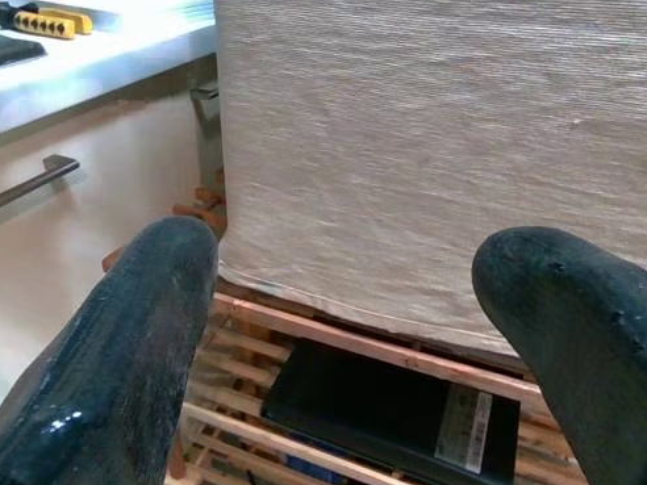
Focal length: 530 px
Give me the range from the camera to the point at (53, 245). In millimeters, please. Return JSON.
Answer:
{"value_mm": 525}
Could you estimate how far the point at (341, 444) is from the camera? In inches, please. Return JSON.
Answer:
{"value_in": 20.8}
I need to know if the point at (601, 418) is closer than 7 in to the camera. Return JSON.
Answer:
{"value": true}
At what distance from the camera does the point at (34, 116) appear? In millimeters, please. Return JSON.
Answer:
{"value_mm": 452}
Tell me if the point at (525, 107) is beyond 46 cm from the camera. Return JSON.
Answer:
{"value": false}
